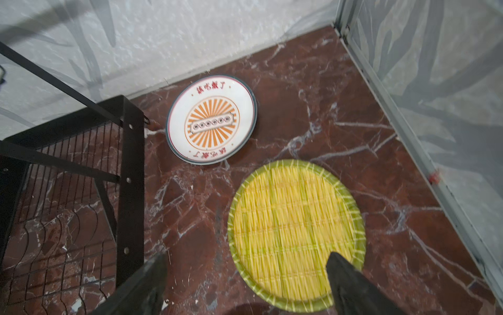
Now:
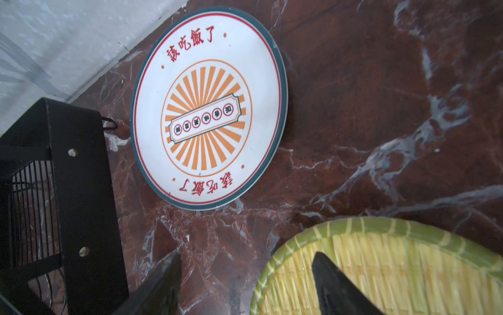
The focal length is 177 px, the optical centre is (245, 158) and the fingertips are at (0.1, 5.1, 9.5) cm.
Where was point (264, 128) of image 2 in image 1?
[244, 128]
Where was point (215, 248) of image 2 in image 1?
[209, 191]
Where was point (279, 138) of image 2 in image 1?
[251, 132]
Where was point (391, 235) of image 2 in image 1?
[292, 166]
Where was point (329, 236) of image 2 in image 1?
[270, 169]
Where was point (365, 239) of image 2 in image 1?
[284, 169]
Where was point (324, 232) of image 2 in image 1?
[268, 167]
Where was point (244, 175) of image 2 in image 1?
[232, 147]
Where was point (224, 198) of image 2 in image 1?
[221, 157]
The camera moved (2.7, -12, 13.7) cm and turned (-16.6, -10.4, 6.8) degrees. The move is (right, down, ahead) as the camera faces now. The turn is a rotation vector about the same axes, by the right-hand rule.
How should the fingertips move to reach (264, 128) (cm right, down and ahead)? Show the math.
In image 1: (244, 128)
Lens distortion: small
With the camera's turn undone = (244, 128) rotated by (16.6, 10.4, -6.8) degrees = (271, 68)
Disparity in y = 68 - 128 = -60 px
Pixels from centre = 68 - 158 = -90 px
Depth = (focal length * move down - pixels from centre * move ahead) / disparity = (177 * (-12) - (-90) * 13.7) / (-60) = (-2124 - (-1233)) / (-60) = -891 / (-60) = 14.8 cm
Right of the camera ~ 1.5 cm
Down from the camera ~ -2.3 cm
From the fingertips = (right, down, depth) - fingertips = (1.5, -2.3, 14.8) - (0.1, 5.1, 9.5) = (1.4, -7.4, 5.3) cm
Between the fingers? no
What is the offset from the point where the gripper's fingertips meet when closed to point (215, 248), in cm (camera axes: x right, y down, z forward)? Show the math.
In image 1: (209, 191)
Lens distortion: small
With the camera's turn undone = (209, 191) rotated by (16.6, 10.4, -6.8) degrees = (243, 141)
Disparity in y = 141 - 248 = -107 px
Pixels from centre = 141 - 158 = -17 px
Depth = (focal length * move down - pixels from centre * move ahead) / disparity = (177 * (-12) - (-17) * 13.7) / (-107) = (-2124 - (-232.9)) / (-107) = -1891.1 / (-107) = 17.7 cm
Right of the camera ~ -3.0 cm
Down from the camera ~ 8.4 cm
From the fingertips = (right, down, depth) - fingertips = (-3.0, 8.4, 17.7) - (0.1, 5.1, 9.5) = (-3.1, 3.3, 8.2) cm
Between the fingers? no
